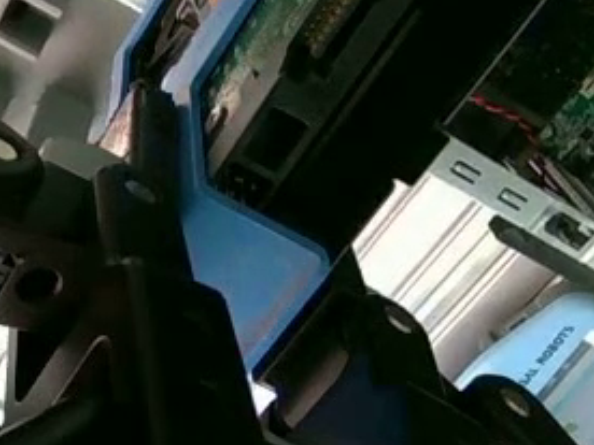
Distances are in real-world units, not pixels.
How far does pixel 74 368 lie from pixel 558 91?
1.173ft

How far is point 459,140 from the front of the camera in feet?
1.047

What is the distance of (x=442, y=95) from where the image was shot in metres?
0.134

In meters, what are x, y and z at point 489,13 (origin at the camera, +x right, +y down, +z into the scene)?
(0.027, -0.030, 0.128)

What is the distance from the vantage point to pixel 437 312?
56.6 cm

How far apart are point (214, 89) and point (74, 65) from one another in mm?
316

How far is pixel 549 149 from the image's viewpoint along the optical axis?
0.500 meters

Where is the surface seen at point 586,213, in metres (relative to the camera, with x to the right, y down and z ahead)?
(0.108, -0.003, 0.343)

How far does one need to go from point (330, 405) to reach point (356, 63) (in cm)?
5.1

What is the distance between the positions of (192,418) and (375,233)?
1.496 feet

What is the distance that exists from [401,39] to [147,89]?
0.054 meters

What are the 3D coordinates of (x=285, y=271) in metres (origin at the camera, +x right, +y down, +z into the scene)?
(-0.002, 0.008, 0.138)

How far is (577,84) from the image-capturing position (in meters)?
0.406

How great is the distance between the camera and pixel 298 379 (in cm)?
13.2

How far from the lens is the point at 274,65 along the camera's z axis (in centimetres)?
13.6

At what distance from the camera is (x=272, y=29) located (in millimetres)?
145

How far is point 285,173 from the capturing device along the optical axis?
0.456ft

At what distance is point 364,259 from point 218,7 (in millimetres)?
380
